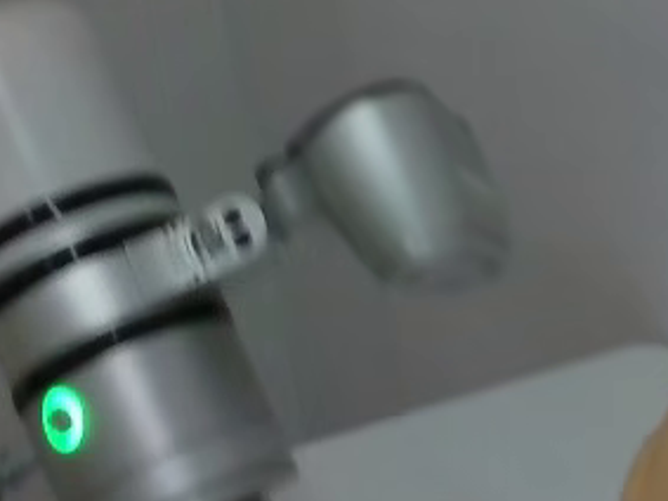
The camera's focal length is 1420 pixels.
Pixel column 640, row 336 to pixel column 607, row 55, how far? Give it in inches. Answer in a sentence. The estimated distance from pixel column 607, row 55 to pixel column 640, row 336 is 6.8 inches.
Find the distance between pixel column 197, row 263 and the camera. Give it in inches. Answer in a sentence. The distance from the camera to pixel column 197, row 263 is 13.1 inches.
What is the depth value of pixel column 662, row 246? Give it in inches. Answer in a sentence. By my estimate, pixel column 662, row 246 is 31.1 inches from the camera.
Work out how far pixel column 562, row 263 is from the camera's viewpoint. Give it in inches. Answer in a sentence. The distance from the camera to pixel column 562, row 263 is 34.9 inches.
Tell me the distance between pixel column 197, row 263 and pixel column 662, row 246. Give it in inches. Reply in plain English. Straight-line distance, pixel column 197, row 263 to pixel column 662, row 246: 20.0 inches.
What is the depth value of pixel column 640, row 336? Give it in inches. Answer in a sentence. From where the picture was taken, pixel column 640, row 336 is about 33.0 inches away.
